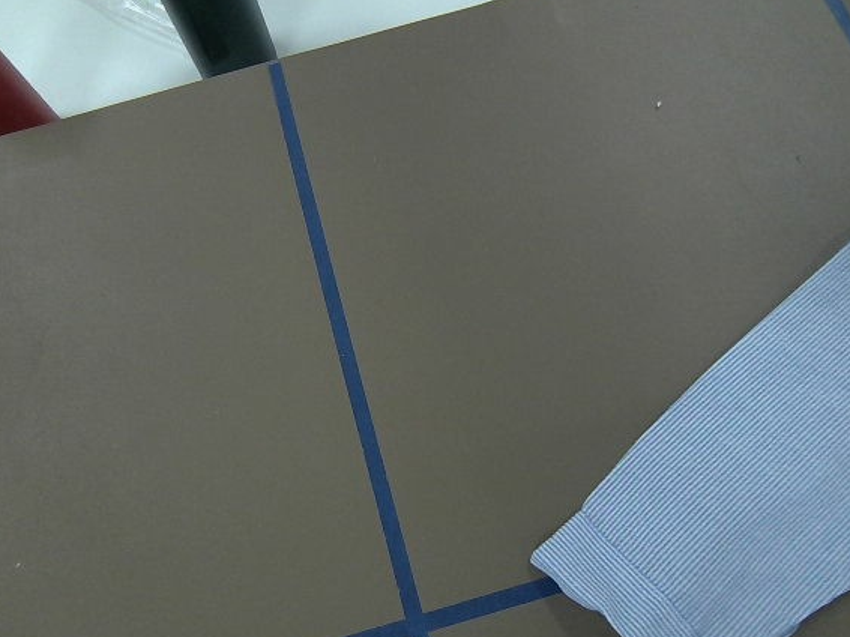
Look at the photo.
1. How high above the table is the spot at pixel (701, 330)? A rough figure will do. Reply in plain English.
Its height is 0.00 meters.
